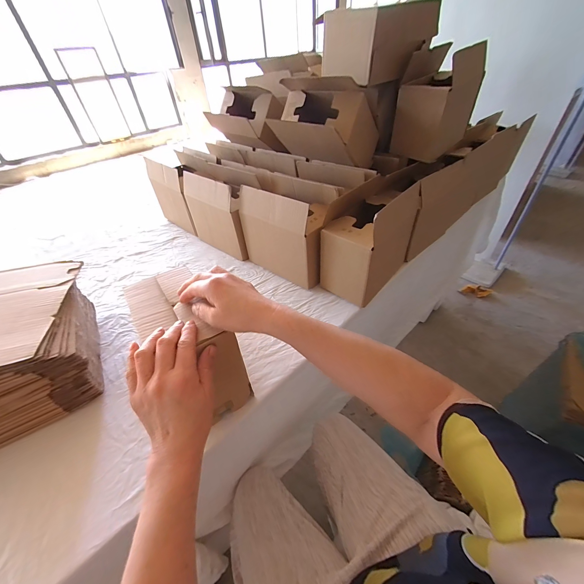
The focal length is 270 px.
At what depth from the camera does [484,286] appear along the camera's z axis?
160.0 centimetres

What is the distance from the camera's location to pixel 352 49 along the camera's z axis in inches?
24.83

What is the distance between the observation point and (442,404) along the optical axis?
291 millimetres

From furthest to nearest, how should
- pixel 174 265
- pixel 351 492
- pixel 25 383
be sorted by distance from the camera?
pixel 174 265 > pixel 351 492 > pixel 25 383

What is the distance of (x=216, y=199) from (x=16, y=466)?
64.5 centimetres

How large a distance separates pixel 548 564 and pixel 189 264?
837mm

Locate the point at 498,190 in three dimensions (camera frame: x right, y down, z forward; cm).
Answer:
(92.5, -45.8, 119.6)

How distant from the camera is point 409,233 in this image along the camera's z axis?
68.5 cm

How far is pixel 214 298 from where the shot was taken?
0.326 metres

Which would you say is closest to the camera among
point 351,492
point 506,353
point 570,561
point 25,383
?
point 570,561

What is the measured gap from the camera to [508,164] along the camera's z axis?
117.7 cm

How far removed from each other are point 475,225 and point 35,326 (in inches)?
60.23

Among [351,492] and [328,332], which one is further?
[351,492]

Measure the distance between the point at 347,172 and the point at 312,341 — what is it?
57.2 centimetres

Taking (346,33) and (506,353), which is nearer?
(346,33)

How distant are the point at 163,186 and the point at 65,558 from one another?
35.66 inches

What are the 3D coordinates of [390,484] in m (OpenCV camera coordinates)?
(0.185, 0.362, 0.501)

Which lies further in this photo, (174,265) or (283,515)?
(174,265)

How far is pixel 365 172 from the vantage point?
0.698m

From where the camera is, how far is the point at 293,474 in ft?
3.287

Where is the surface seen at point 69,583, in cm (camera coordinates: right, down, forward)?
(-26.0, 34.1, 31.2)

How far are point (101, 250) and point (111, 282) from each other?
218mm

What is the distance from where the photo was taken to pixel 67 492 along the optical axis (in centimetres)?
38.1
